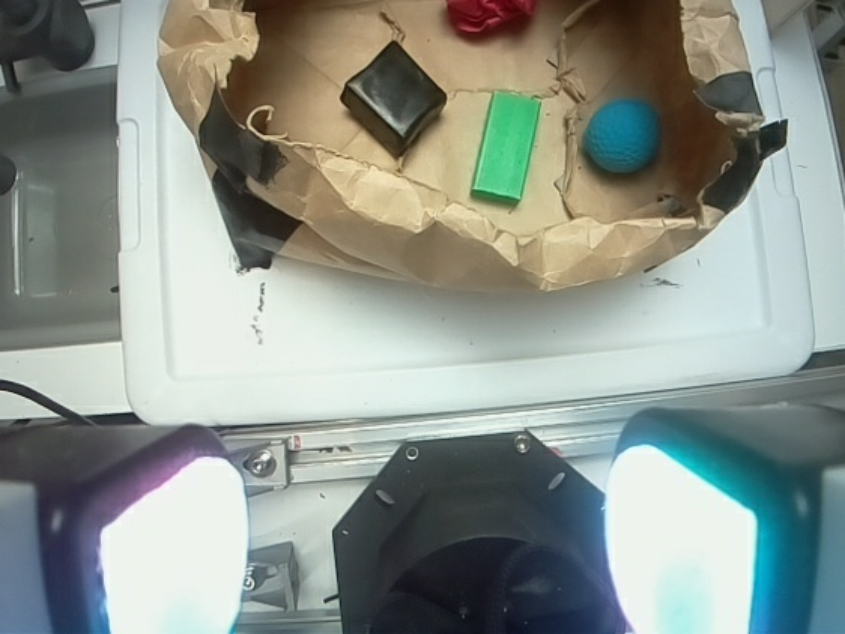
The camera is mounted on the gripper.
the black box width: 4.7 cm
depth at the white board: 29.5 cm
estimated depth of the black box: 28.5 cm
